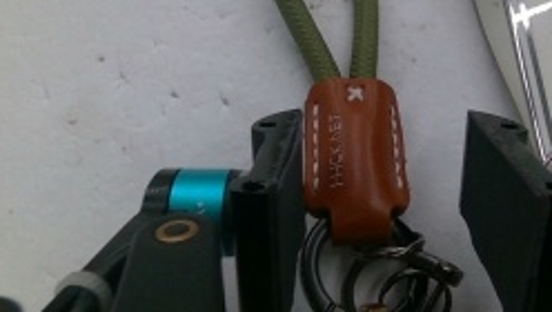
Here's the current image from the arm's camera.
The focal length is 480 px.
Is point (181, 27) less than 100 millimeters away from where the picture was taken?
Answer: Nope
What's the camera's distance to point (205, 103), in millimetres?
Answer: 132 millimeters
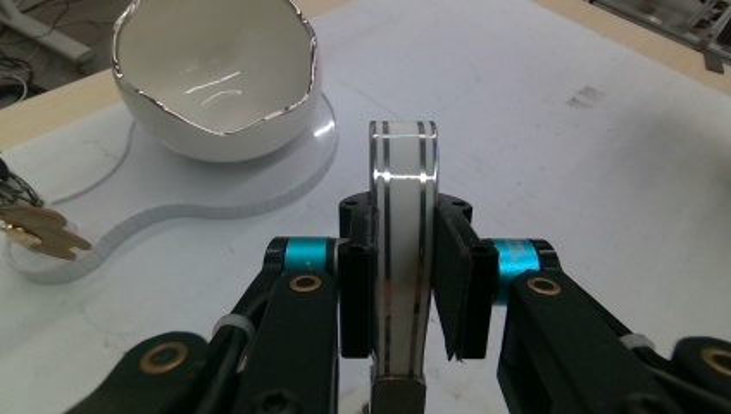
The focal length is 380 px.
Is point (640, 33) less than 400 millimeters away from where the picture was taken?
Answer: Nope
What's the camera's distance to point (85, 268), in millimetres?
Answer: 244 millimeters
